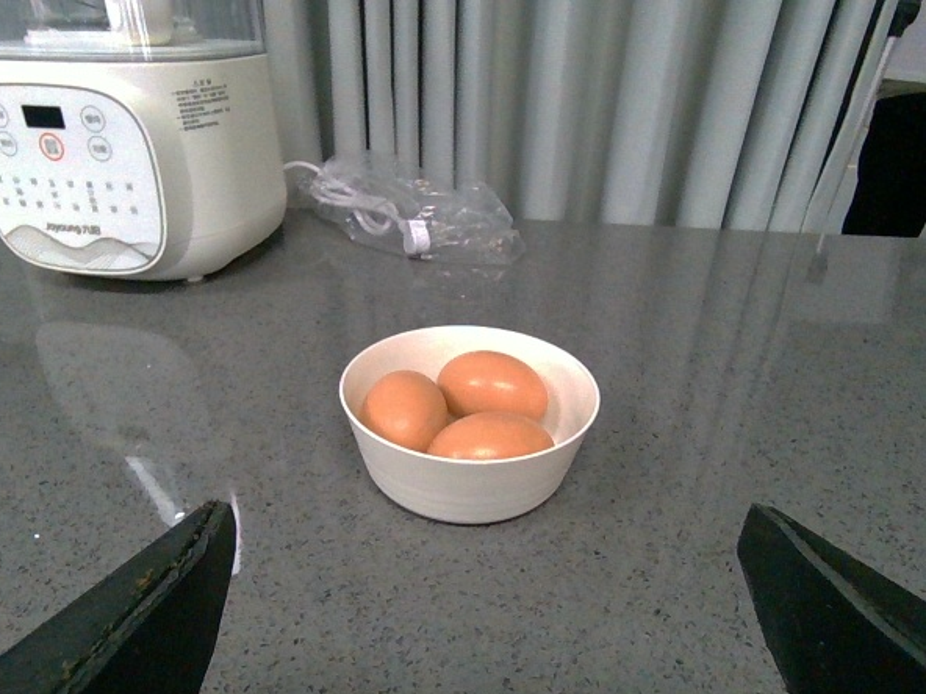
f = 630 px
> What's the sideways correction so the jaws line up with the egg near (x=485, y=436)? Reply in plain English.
From here, 16 millimeters to the right.
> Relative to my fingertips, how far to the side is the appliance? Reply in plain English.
Around 212 millimeters to the left.
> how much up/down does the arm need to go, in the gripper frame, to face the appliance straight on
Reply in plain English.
Approximately 16 millimeters up.
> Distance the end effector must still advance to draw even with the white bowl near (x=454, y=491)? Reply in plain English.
Something like 119 millimeters.
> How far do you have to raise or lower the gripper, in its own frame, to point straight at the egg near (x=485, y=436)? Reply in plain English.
The up/down offset of the egg near (x=485, y=436) from the tool axis, in the tool frame, is 77 millimeters down.
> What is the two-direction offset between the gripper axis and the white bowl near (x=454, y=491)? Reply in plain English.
Move 3 millimeters to the right and 94 millimeters down.
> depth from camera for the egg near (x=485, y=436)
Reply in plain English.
Somewhere near 255 millimeters.
